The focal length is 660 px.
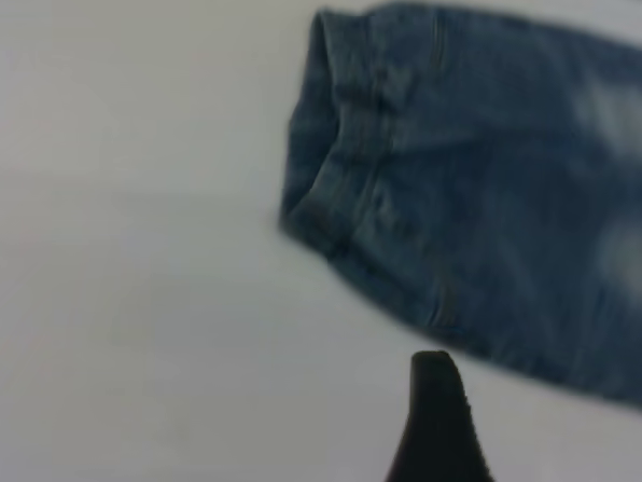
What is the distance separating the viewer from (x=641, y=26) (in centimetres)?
72.2

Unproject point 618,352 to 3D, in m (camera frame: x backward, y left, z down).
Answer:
(-0.504, -0.228, 0.085)

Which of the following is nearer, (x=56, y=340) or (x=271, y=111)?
(x=56, y=340)

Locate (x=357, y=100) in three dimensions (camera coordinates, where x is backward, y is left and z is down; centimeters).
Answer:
(-53.6, -2.9, -11.4)

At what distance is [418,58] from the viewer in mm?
581

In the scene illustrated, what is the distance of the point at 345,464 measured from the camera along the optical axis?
40.9 centimetres

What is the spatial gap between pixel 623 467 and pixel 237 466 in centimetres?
27.5

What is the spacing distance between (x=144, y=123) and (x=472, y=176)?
26.2 cm

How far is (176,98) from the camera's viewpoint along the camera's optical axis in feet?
1.72

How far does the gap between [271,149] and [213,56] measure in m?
0.10

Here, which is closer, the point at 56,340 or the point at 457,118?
the point at 56,340

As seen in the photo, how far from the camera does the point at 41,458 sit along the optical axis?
362 millimetres

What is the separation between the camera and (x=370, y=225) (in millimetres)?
493

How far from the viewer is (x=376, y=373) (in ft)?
1.48

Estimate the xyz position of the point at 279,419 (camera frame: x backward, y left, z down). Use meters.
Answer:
(-0.413, 0.026, 0.112)

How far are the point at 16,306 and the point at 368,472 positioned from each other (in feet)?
0.78

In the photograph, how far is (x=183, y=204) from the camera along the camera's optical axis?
482 millimetres

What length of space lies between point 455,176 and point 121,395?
0.30m

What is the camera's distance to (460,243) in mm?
510

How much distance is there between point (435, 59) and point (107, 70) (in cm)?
27.5
